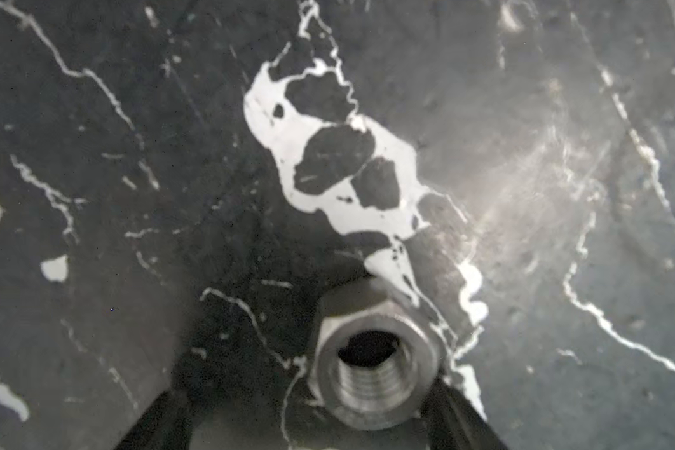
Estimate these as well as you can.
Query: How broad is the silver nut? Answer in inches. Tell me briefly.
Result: 1.0 inches, roughly.
